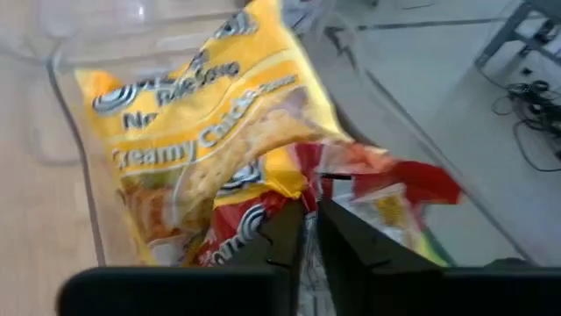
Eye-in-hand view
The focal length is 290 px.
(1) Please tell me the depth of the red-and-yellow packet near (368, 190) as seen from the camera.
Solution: approximately 11.2 centimeters
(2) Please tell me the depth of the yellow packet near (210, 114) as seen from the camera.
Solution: approximately 13.3 centimeters
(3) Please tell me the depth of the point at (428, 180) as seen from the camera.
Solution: approximately 11.5 centimeters
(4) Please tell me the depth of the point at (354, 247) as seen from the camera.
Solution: approximately 6.7 centimeters
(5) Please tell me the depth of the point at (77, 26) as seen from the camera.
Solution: approximately 31.2 centimeters
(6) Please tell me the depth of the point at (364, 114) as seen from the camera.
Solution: approximately 164.7 centimeters
